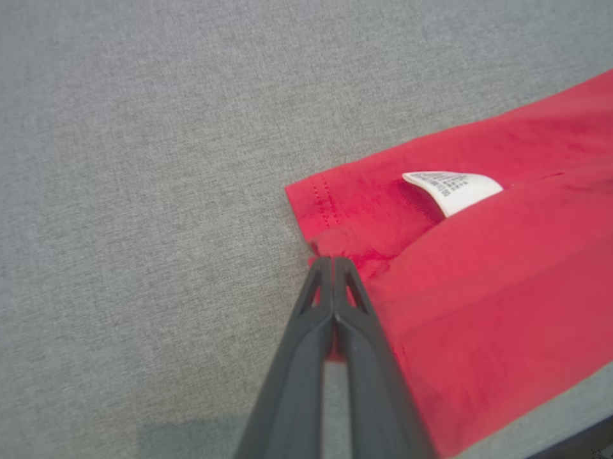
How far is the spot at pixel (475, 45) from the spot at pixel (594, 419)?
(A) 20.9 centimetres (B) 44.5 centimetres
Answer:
A
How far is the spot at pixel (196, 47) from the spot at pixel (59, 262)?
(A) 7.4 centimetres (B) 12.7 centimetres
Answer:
B
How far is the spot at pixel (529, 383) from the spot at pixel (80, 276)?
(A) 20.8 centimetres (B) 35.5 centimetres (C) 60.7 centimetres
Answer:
A
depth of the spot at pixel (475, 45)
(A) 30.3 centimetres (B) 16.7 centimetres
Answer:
B
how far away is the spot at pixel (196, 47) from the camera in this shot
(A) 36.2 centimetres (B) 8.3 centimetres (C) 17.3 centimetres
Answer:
C
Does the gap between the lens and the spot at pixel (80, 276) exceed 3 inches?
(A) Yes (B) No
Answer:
A
